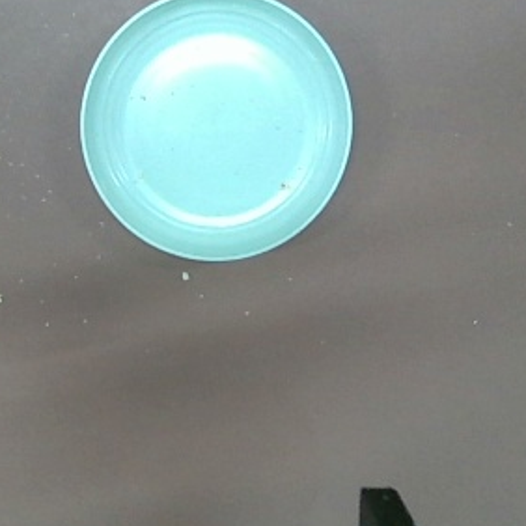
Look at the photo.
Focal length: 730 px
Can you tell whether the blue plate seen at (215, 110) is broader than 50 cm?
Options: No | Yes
No
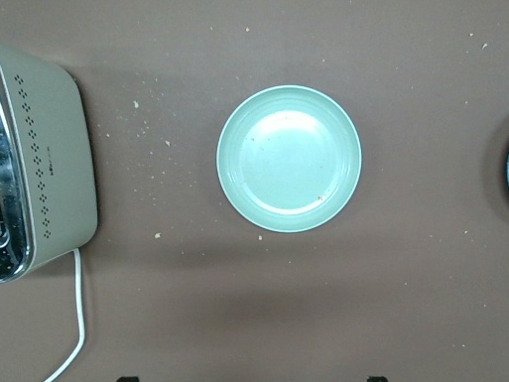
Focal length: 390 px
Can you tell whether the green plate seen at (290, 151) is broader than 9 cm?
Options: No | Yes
Yes
